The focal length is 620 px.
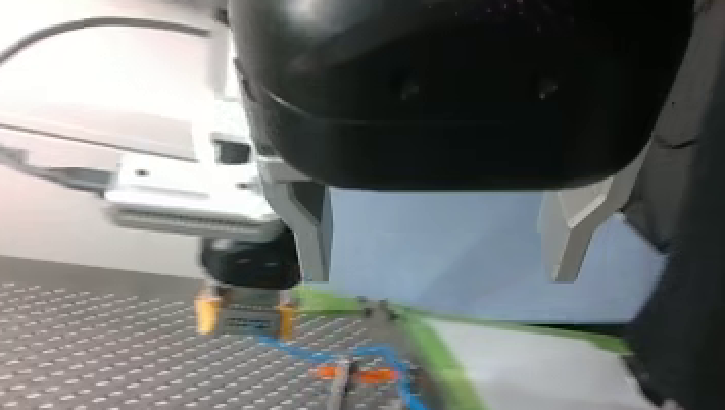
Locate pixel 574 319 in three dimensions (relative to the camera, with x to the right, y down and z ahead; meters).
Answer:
(0.284, 0.153, 0.812)

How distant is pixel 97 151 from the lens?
1034 millimetres

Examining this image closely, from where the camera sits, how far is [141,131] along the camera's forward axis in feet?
3.577

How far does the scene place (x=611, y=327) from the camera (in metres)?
0.825

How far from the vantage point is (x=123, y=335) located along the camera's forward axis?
0.518m

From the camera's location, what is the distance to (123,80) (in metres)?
1.196

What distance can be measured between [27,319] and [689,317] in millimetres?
681

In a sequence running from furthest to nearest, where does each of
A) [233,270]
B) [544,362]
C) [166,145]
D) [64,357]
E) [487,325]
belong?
[166,145], [487,325], [544,362], [64,357], [233,270]

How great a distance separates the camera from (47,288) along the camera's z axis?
1.862 feet

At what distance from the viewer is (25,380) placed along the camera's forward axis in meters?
0.430

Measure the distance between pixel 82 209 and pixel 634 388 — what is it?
2.888ft

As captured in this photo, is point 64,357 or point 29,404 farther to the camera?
point 64,357

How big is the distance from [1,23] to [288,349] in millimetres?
908

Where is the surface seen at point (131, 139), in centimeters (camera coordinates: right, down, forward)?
(-37.7, -10.6, 104.8)

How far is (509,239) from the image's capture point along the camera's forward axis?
3.151 ft

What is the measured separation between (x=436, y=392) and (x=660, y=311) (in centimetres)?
38.1

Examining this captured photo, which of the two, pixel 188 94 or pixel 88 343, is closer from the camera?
pixel 88 343

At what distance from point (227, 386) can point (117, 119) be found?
2.579 ft

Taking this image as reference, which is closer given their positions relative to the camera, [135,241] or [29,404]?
[29,404]

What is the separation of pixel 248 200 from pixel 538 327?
1.871 feet

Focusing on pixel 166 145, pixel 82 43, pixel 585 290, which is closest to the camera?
pixel 585 290

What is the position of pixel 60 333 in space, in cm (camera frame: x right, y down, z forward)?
(-23.7, 10.2, 49.8)

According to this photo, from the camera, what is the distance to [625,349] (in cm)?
79.1
